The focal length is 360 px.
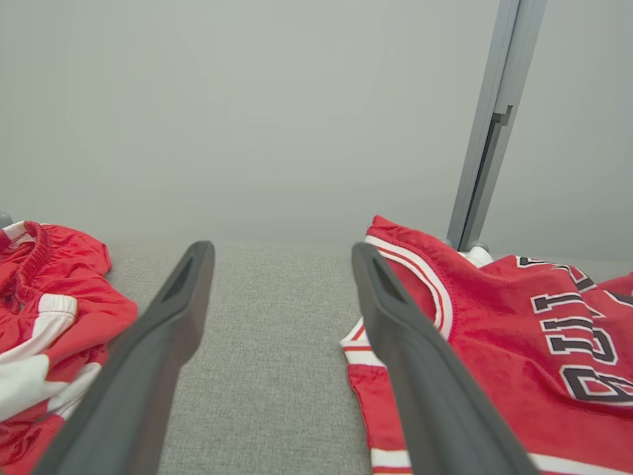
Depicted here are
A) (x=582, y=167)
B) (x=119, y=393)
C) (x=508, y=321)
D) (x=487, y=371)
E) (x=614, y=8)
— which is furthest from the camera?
(x=582, y=167)

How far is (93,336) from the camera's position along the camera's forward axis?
0.219 m

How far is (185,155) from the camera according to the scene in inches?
26.44

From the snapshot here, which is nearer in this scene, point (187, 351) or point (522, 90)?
point (187, 351)

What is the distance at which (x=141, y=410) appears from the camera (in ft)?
0.197

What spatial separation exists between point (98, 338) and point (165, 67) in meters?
0.540

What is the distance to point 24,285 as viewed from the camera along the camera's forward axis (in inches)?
10.83

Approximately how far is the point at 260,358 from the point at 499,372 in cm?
16.0

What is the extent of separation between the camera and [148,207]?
72.3 centimetres

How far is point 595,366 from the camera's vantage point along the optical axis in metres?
0.240

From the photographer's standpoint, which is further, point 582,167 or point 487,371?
point 582,167

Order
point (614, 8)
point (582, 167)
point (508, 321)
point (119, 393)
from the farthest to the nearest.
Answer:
point (582, 167)
point (614, 8)
point (508, 321)
point (119, 393)

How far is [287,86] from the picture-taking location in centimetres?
61.3

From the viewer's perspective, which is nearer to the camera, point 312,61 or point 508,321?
point 508,321

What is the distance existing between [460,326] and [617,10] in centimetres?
60.7

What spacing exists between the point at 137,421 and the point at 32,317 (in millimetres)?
217

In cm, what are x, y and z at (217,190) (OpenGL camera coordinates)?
(-19.8, 9.1, -70.2)

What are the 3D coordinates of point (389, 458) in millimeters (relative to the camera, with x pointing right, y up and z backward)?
(38, -117, -193)

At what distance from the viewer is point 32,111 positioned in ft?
2.093

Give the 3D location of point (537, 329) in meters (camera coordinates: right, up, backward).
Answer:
(0.152, -0.063, -0.256)

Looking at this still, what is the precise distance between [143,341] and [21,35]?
800 mm

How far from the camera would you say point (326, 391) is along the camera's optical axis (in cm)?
23.6

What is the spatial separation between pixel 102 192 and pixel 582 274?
2.570 feet
